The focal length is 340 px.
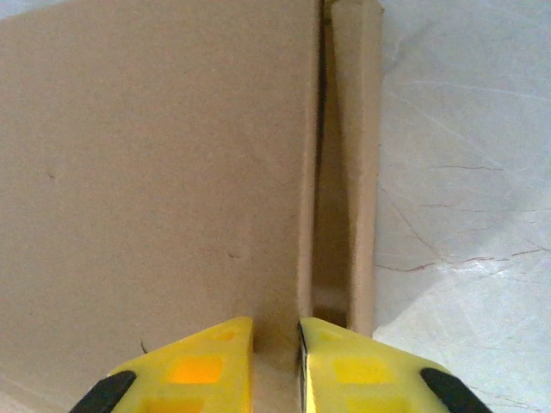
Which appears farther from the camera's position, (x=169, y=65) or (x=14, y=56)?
(x=14, y=56)

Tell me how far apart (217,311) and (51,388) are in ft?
0.448

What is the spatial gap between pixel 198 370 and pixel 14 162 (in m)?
0.185

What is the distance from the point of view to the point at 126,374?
2.51 inches

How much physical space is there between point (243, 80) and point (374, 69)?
0.050m

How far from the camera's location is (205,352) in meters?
0.072

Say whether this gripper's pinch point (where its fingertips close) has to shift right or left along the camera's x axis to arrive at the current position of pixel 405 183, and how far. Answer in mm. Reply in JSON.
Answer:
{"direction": "right", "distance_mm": 55}

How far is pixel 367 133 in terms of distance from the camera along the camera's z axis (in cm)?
13.1

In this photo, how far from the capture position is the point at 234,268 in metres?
0.133

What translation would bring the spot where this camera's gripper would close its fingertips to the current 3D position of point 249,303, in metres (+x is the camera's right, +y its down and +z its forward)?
(-0.010, 0.001, 0.035)

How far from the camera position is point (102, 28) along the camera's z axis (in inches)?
6.14

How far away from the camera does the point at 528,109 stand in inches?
4.53

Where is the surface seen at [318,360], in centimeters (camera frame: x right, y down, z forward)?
(1.0, 3.1, 6.9)

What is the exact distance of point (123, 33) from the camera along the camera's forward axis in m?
0.151

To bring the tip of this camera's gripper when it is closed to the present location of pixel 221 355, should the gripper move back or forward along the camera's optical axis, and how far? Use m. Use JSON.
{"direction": "back", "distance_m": 0.022}

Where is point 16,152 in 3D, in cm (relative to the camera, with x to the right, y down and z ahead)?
(-14.3, -3.1, 18.8)

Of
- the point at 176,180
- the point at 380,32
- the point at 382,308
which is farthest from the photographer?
the point at 382,308

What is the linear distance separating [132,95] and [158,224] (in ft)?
0.197

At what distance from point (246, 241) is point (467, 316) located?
109mm

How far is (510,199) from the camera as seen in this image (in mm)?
128

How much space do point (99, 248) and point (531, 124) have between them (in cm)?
18.9

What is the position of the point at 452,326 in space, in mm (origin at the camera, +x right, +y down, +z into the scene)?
(86, 57, 160)

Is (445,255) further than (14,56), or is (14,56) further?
(14,56)

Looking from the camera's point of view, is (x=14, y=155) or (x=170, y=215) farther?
(x=14, y=155)

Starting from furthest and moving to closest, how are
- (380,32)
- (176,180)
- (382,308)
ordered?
1. (382,308)
2. (176,180)
3. (380,32)

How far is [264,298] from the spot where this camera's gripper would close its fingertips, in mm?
32

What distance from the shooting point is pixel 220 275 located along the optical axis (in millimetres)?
136
